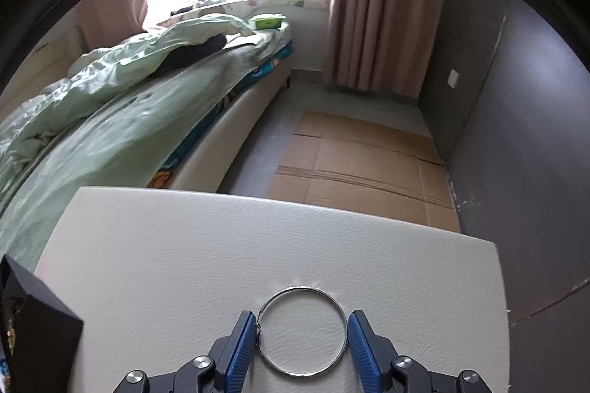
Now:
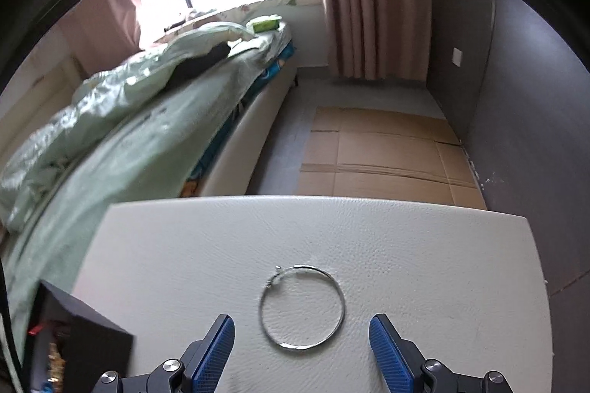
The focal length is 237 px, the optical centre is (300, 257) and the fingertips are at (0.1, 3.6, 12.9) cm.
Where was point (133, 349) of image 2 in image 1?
[81, 336]
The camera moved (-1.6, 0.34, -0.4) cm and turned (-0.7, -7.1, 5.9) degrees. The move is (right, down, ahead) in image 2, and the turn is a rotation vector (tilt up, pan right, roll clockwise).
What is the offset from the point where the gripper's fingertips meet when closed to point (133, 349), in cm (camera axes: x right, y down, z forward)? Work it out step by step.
Match in image 1: (81, 336)
Lens distortion: too large to triangulate
Depth by eye ≈ 13.6 cm
Right of the camera ≈ -12.7 cm
Down from the camera ≈ 7.0 cm
From the fingertips = (right, down, depth) - fingertips = (-12.7, 7.0, 13.6) - (0.1, 3.6, 12.9) = (-12.8, 3.4, 0.7) cm
Would the fingertips close on that exact spot? no
